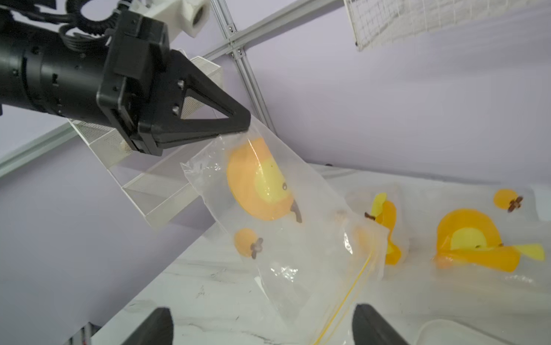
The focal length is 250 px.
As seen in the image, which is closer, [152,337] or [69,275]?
[152,337]

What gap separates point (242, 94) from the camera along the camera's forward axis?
803 millimetres

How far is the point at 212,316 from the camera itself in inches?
18.65

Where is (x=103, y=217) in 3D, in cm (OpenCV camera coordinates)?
(-42.2, 10.2, 57.9)

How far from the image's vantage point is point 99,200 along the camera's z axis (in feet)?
1.87

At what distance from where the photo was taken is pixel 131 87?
0.16 m

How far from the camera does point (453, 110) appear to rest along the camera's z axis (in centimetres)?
47.9

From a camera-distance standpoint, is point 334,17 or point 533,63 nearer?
point 533,63

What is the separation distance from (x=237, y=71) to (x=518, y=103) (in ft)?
2.12

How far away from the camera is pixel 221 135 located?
8.39 inches

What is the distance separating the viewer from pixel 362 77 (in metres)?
0.56

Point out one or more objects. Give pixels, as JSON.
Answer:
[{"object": "pretty much empty ziploc bag", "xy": [292, 237]}]

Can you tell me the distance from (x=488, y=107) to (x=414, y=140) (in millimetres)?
134

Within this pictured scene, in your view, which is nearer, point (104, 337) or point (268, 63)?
point (104, 337)

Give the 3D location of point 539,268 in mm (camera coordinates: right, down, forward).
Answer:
(344, 117, 349)

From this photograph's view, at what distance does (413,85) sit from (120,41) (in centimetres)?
50.9

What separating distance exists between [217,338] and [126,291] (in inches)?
13.93

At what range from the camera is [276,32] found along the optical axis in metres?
0.65
